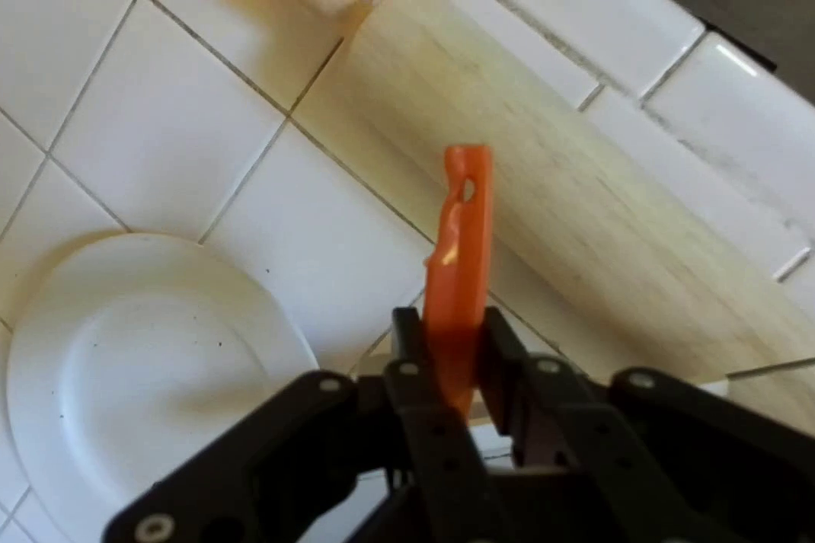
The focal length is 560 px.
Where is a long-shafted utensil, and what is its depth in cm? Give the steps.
Pixel: (461, 236)
Endpoints: (426, 277), (487, 283)
Span in pixels = √((487 - 426)² + (283 - 277)²) = 61 px
Real span ≈ 1.7 cm
Distance from the camera = focal length × real span / span in pixels = 560 × 1.7 / 61 = 15.6 cm
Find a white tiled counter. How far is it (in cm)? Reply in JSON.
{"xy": [328, 221], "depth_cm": 29.4}
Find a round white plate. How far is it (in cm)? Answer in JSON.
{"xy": [162, 358], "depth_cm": 32.4}
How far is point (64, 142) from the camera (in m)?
0.335
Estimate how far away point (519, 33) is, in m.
0.256
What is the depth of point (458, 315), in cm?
15.9
